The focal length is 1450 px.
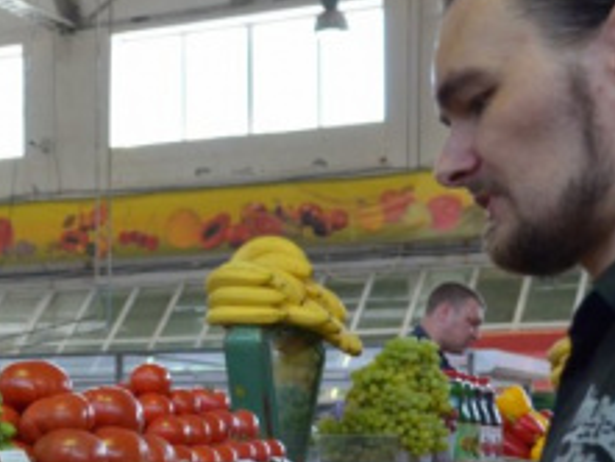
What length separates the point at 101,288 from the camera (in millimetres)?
15691

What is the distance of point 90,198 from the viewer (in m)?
16.0

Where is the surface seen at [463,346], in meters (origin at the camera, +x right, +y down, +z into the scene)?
(0.78, 0.60, 7.72)

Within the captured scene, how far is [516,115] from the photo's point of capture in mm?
1469

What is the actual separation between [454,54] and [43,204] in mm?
14744

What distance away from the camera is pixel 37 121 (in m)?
16.6

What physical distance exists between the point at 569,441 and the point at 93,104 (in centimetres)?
1533

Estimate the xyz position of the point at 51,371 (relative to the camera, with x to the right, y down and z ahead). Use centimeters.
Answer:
(-62, 34, 351)

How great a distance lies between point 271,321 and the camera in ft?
15.4

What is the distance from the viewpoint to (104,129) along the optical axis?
16.3 metres

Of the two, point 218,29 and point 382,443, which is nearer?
point 382,443

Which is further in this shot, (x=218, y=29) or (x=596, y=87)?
(x=218, y=29)

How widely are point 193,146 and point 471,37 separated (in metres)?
14.5

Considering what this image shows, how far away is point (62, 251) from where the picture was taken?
15.8 m

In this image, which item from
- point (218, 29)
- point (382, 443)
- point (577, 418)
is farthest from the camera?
point (218, 29)

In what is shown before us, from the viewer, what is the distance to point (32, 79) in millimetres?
16661

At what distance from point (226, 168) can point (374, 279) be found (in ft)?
7.08

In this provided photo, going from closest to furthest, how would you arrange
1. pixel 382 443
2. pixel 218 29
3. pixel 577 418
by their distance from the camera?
pixel 577 418 < pixel 382 443 < pixel 218 29

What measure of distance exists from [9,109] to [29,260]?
6.61ft

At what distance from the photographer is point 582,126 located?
57.3 inches

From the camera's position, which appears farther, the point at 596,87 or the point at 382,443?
the point at 382,443

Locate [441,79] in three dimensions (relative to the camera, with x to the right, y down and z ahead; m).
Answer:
(0.13, -0.15, 1.55)

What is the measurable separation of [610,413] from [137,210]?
563 inches
